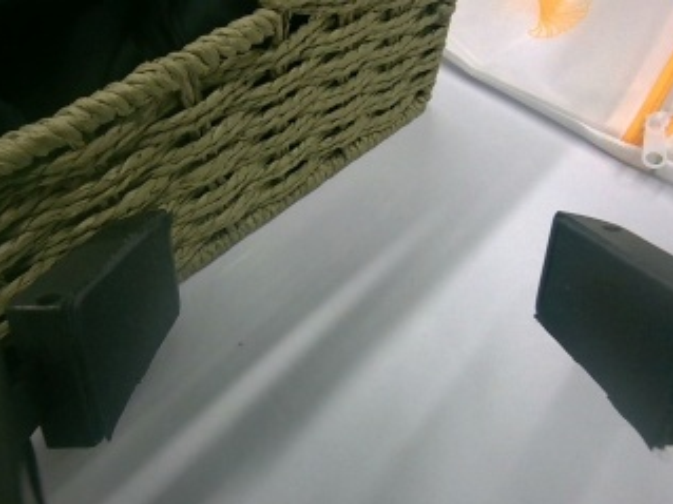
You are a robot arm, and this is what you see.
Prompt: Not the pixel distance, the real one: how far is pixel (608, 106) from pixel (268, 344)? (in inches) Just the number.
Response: 7.1

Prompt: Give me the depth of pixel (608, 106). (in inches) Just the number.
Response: 7.9

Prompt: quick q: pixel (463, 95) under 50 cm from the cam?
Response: yep

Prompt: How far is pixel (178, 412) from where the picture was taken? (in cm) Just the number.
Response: 12.1

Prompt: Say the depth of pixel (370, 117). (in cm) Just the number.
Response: 16.9

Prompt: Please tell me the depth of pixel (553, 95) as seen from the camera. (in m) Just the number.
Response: 0.204

